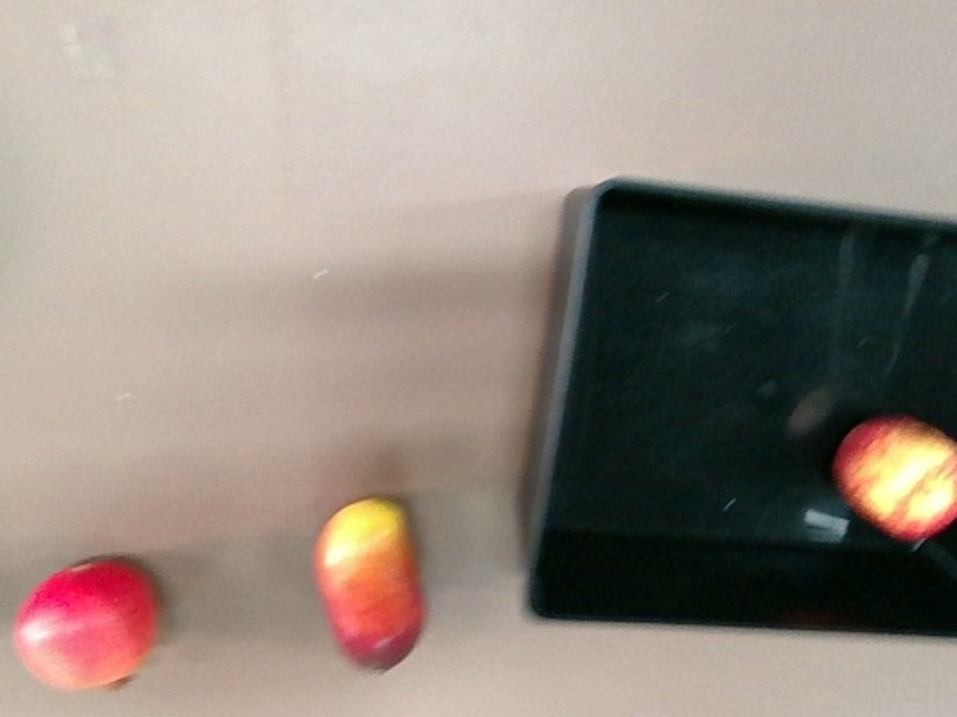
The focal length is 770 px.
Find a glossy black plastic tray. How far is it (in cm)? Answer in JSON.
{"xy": [731, 331], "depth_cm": 48.1}
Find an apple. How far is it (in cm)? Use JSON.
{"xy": [900, 471], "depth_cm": 45.8}
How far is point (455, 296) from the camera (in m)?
0.462
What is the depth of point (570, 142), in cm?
43.3
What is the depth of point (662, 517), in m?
0.530
